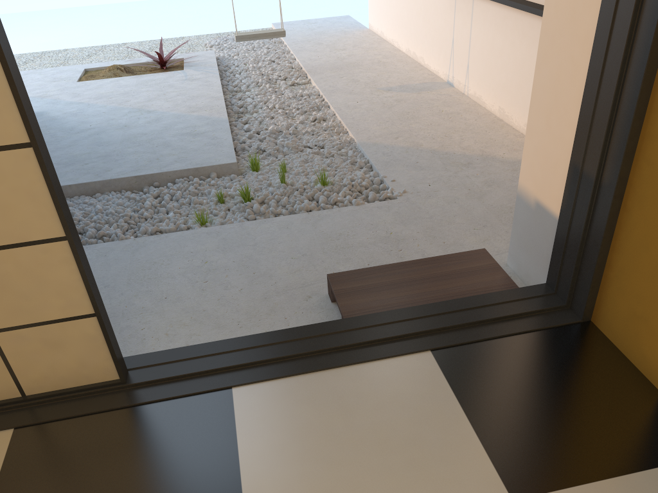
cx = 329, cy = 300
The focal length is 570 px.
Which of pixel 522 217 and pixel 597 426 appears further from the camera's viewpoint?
pixel 522 217

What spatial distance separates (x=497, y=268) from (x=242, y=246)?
122 centimetres

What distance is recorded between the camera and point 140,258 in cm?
277

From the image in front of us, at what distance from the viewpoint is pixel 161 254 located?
9.14ft

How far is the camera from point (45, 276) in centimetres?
158

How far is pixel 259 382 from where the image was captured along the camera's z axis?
182cm

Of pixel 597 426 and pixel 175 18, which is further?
pixel 175 18

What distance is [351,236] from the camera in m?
2.82

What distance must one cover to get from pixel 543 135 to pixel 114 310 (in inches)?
72.9

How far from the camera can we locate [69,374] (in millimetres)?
1782

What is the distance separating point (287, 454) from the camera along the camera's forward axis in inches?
62.2

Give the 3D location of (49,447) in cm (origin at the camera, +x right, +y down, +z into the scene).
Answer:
(-81, 43, 165)

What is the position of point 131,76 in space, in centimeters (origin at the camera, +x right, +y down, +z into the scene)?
(-192, -218, 551)

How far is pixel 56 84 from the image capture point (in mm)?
5423

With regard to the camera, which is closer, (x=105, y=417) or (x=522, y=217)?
(x=105, y=417)

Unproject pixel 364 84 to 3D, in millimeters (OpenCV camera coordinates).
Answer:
(309, -1904, 5004)

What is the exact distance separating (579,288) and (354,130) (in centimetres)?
251

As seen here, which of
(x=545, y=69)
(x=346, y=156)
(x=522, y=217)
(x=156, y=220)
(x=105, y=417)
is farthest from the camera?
(x=346, y=156)

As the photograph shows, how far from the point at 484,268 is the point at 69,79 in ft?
16.2

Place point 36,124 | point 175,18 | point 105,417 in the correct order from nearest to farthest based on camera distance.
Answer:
point 36,124 < point 105,417 < point 175,18

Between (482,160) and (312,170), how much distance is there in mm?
1052

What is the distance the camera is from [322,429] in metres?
1.64

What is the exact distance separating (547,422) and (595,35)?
1.13 meters
